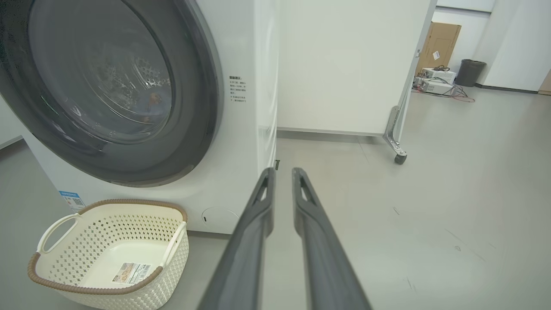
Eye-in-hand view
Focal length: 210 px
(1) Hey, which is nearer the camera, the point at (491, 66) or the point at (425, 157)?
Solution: The point at (425, 157) is the nearer one.
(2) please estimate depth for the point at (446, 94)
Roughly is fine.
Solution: The point at (446, 94) sits about 2.03 m away.
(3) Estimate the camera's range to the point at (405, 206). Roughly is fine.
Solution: Somewhere near 0.75 m.
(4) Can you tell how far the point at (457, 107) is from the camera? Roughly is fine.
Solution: I'd say 1.70 m.
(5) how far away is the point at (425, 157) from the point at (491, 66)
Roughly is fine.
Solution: The distance is about 2.51 m.
